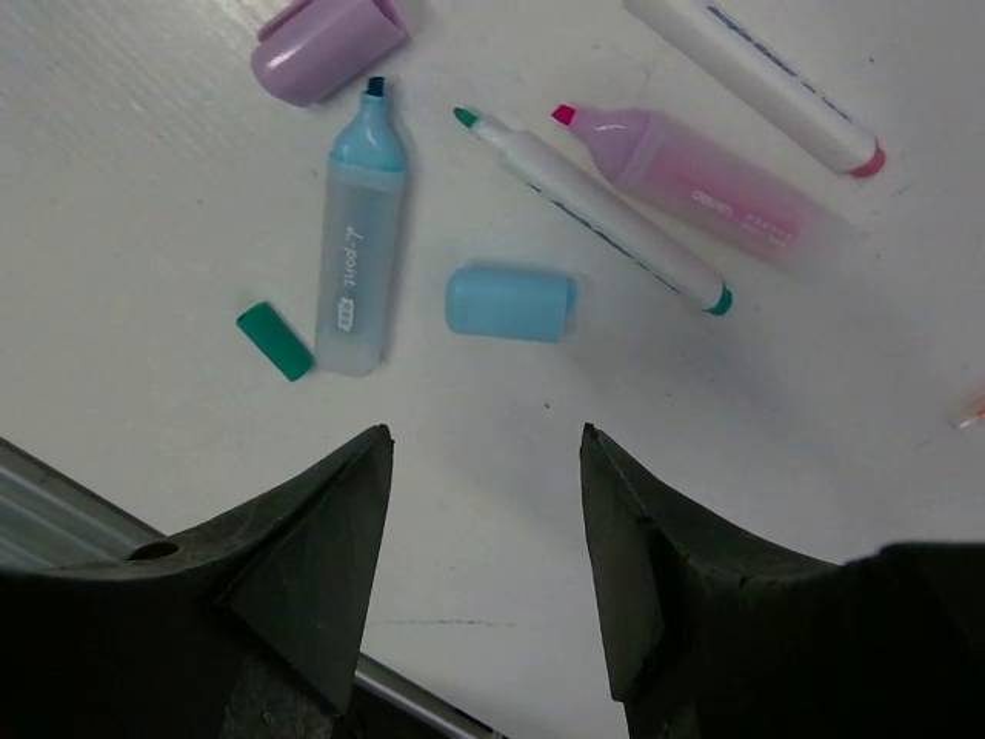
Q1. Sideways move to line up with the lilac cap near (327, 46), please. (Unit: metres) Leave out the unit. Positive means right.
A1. -0.043

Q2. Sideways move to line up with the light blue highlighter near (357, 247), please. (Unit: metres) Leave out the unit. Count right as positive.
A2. -0.043

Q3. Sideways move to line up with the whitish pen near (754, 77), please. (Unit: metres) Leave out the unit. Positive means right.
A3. 0.077

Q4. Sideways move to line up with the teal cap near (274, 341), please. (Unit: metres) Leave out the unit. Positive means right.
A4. -0.080

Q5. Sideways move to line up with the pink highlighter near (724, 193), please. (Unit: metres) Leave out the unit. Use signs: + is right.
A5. 0.072

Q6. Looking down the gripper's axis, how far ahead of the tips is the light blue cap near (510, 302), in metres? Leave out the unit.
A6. 0.065

